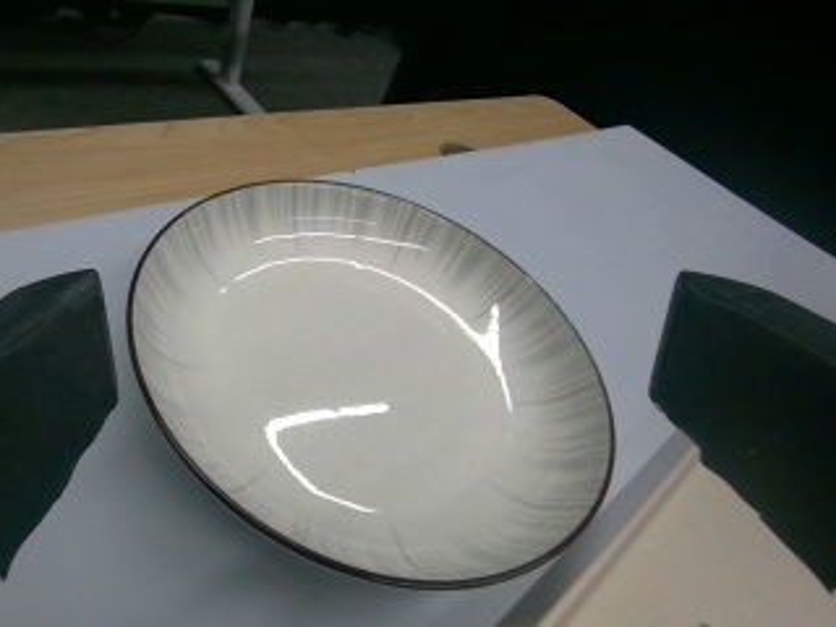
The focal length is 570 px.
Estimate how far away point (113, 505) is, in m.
0.17
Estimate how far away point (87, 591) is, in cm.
14.8
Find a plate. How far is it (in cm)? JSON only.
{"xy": [369, 380], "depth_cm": 23.3}
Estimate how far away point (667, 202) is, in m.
0.48
